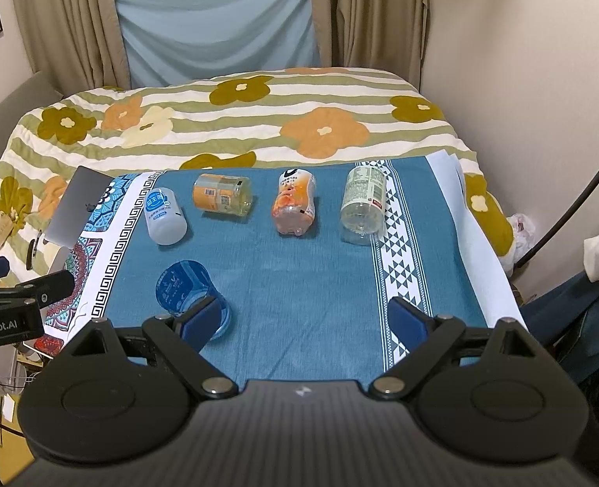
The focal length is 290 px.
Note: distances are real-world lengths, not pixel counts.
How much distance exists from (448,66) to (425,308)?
119.7 centimetres

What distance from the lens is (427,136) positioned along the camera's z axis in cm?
83.6

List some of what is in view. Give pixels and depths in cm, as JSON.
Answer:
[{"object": "teal cloth", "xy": [299, 303], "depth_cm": 37.1}]

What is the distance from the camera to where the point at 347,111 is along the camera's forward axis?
978mm

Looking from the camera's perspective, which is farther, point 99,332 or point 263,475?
point 99,332

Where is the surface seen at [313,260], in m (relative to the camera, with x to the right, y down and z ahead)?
(0.019, 0.024, 0.408)

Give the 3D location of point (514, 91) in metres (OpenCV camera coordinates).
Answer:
(0.699, -0.482, 0.655)

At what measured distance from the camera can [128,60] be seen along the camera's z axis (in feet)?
4.198

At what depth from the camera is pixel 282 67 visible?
4.884 feet

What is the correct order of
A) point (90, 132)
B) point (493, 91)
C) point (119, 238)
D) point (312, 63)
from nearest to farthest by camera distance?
point (119, 238)
point (493, 91)
point (90, 132)
point (312, 63)

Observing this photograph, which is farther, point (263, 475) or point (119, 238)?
point (119, 238)

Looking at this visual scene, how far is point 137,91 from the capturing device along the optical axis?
1.184 metres

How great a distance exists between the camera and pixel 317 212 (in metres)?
0.458

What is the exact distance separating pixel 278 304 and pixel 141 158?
853 mm

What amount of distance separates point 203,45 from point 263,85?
2.093ft

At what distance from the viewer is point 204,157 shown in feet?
2.879

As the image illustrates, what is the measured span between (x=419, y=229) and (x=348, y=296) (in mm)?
162

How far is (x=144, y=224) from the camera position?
18.30 inches
